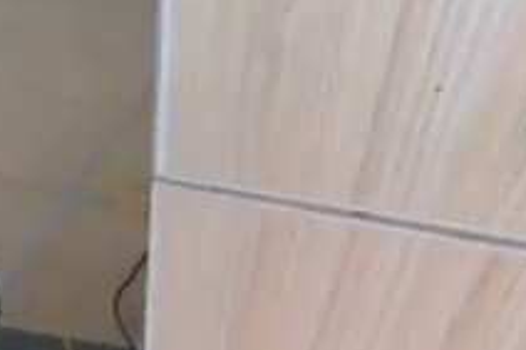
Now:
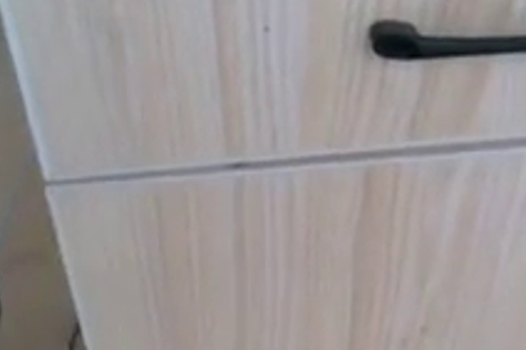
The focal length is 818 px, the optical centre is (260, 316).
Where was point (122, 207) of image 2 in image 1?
[225, 221]
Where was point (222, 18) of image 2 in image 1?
[395, 65]
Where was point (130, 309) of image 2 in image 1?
[200, 317]
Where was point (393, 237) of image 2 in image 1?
[494, 324]
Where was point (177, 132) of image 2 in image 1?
[307, 165]
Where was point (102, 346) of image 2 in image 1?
[160, 343]
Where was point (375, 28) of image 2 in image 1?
out of view
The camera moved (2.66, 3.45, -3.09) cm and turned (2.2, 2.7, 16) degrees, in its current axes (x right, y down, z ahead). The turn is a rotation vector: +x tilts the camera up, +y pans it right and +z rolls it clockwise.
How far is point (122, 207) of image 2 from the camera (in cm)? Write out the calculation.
Same point in image 1: (225, 221)
Lens distortion: small
With the camera's turn undone = (225, 221) rotated by (-2.2, -2.7, -16) degrees = (166, 271)
Shift in y = 271 − 207 = 64 px
Pixels from centre = 271 − 316 = -45 px
Depth = (focal length × move down − pixels from centre × move ahead) ÷ shift = (818 × 3.45 − (-45) × (-3.09)) ÷ 64 = (2822.1 − 139.05) ÷ 64 = 2683.05 ÷ 64 = 41.9 cm
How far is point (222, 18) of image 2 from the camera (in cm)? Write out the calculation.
Same point in image 1: (395, 65)
Lens distortion: small
With the camera's turn undone = (395, 65) rotated by (-2.2, -2.7, -16) degrees = (286, 78)
Shift in x = 286 − 222 = 64 px
Pixels from centre = 286 − 260 = 26 px
Depth = (focal length × move right − pixels from centre × move ahead) ÷ shift = (818 × 2.66 − 26 × (-3.09)) ÷ 64 = (2175.88 − (-80.34)) ÷ 64 = 2256.22 ÷ 64 = 35.3 cm
